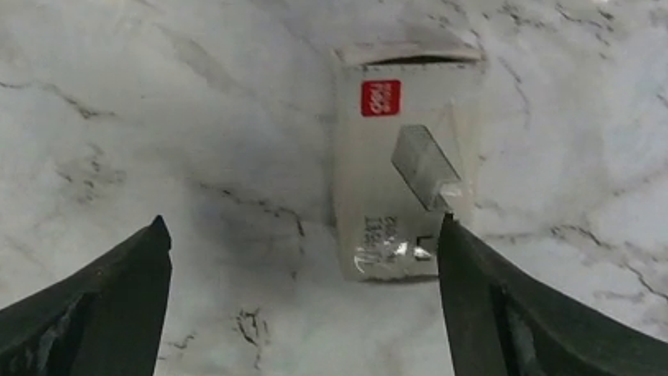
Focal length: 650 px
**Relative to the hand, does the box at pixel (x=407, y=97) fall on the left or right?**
From what I can see, right.

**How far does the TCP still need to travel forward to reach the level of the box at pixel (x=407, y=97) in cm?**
Roughly 2 centimeters ahead of the tips.

